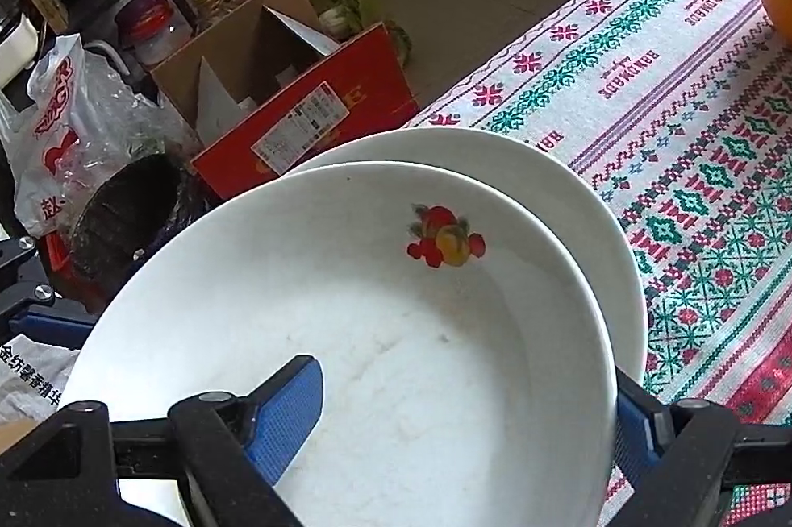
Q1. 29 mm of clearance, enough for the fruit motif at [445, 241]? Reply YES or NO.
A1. YES

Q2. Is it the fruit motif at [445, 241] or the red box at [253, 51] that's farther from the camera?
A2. the red box

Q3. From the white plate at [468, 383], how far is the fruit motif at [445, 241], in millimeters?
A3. roughly 40 mm

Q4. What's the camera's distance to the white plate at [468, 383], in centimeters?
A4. roughly 15.7 cm

